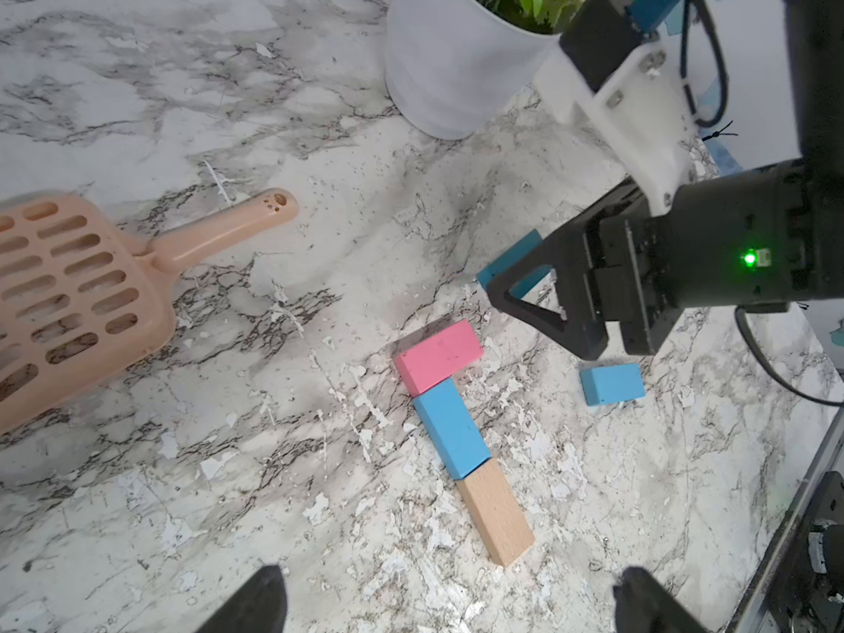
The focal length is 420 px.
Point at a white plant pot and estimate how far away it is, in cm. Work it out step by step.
Location: (461, 60)
Edge pixels: (387, 20), (511, 96)
Size in the image = √((511 − 387)² + (96 − 20)²) = 145 px
Physical size ≈ 10.3 cm
Depth = focal length × physical size ÷ size in the image = 420 × 10.3 ÷ 145 = 29.8 cm
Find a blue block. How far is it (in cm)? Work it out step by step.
Location: (440, 407)
Edge pixels: (431, 388), (473, 470)
Size in the image = √((473 − 431)² + (470 − 388)²) = 92 px
Physical size ≈ 5.8 cm
Depth = focal length × physical size ÷ size in the image = 420 × 5.8 ÷ 92 = 26.5 cm
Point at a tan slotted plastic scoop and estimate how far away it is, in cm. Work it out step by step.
Location: (30, 303)
Edge pixels: (52, 196), (140, 358)
Size in the image = √((140 − 52)² + (358 − 196)²) = 184 px
Physical size ≈ 8.8 cm
Depth = focal length × physical size ÷ size in the image = 420 × 8.8 ÷ 184 = 20.1 cm
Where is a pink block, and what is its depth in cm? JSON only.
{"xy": [427, 363], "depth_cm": 28.4}
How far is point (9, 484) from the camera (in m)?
0.193
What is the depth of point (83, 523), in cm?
20.0
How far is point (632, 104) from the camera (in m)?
0.183
